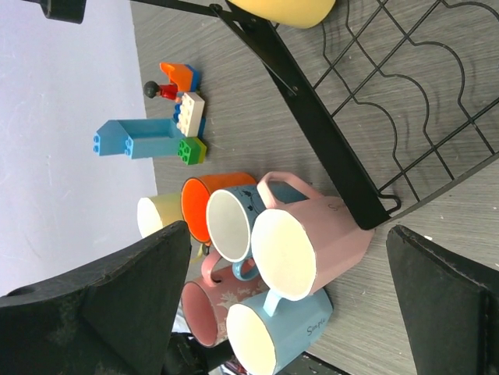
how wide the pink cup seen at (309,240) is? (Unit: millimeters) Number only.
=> 98
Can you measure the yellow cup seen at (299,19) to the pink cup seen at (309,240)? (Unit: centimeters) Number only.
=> 20.9
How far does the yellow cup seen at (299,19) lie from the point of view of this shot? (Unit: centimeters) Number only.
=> 32.0
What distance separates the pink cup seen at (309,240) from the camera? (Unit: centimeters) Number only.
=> 27.5
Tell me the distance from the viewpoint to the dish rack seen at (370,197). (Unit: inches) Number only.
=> 12.4
